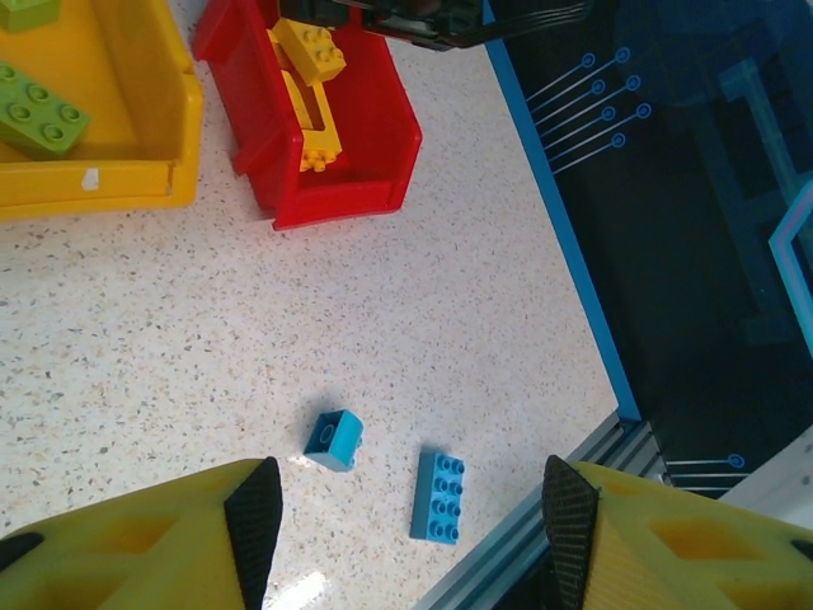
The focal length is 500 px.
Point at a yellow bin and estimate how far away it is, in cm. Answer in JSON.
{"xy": [114, 56], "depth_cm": 30.5}
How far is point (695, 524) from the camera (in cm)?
6.8
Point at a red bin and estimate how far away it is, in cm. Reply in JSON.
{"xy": [365, 183], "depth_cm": 37.4}
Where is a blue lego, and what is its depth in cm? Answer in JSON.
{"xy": [438, 489], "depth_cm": 37.4}
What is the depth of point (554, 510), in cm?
8.9
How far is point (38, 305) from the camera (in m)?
0.258
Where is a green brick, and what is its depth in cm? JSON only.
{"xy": [41, 126], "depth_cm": 26.0}
